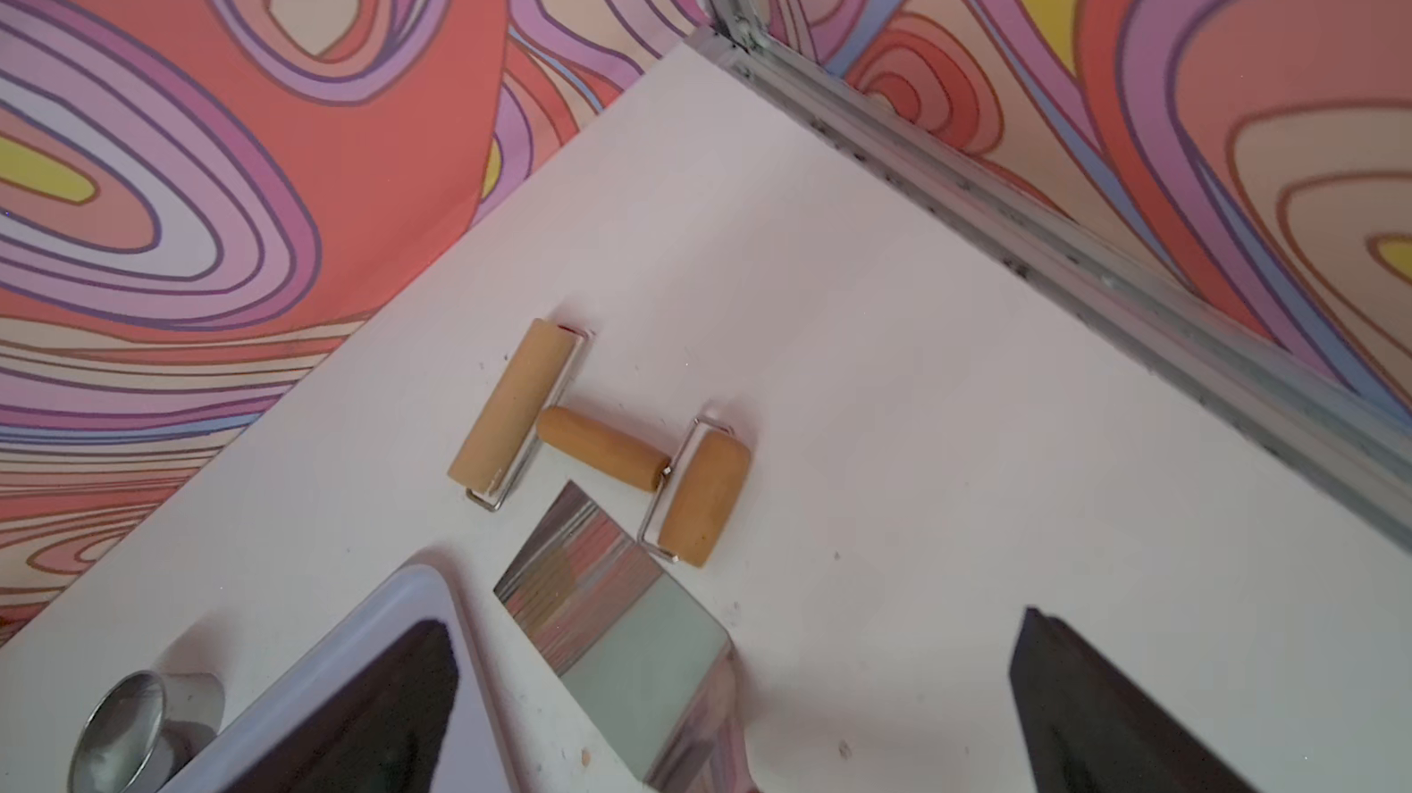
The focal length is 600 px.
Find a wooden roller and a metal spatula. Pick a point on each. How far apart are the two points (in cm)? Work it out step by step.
Wooden roller: at (600, 457), depth ≈ 34.5 cm
Metal spatula: at (628, 611), depth ≈ 31.8 cm
Difference across the image ≈ 7.3 cm
Depth difference = 34.5 - 31.8 = 2.7 cm
Distance = √(difference across the image² + depth difference²) = √(7.3² + 2.7²) = 7.8 cm
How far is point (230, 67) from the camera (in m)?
0.403
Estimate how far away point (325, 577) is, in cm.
40.2
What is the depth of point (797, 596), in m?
0.292
